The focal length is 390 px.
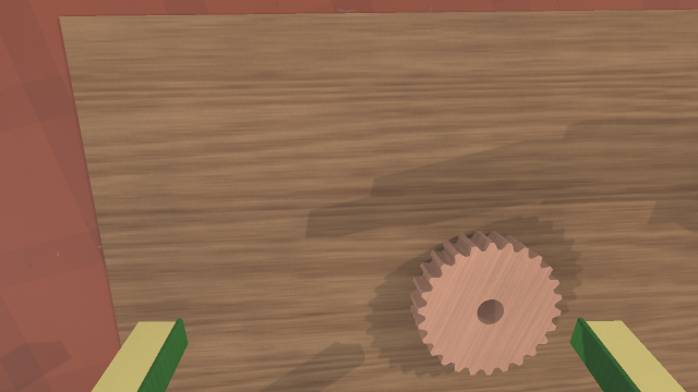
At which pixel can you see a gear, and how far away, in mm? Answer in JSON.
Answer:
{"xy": [474, 283], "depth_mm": 142}

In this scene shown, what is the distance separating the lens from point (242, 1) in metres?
0.127

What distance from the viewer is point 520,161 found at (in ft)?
0.479

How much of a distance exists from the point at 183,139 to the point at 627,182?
16.8 cm

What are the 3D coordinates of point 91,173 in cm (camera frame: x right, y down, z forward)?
(-9.1, -0.8, 13.6)

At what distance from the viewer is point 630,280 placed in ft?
0.530

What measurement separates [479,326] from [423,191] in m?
0.055

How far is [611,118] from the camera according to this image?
144 millimetres

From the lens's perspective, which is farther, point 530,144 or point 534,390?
point 534,390

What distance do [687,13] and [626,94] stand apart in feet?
0.108

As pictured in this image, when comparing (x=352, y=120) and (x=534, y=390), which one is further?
(x=534, y=390)

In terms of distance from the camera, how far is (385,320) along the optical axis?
15.8cm

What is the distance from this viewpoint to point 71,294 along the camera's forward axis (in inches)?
5.79

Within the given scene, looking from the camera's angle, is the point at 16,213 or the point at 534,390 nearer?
the point at 16,213

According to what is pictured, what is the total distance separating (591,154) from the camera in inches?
5.79

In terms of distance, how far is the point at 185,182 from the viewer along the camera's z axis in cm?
13.9

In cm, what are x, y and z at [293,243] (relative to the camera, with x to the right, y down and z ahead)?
(-2.1, 1.8, 14.7)

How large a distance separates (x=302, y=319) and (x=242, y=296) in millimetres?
26
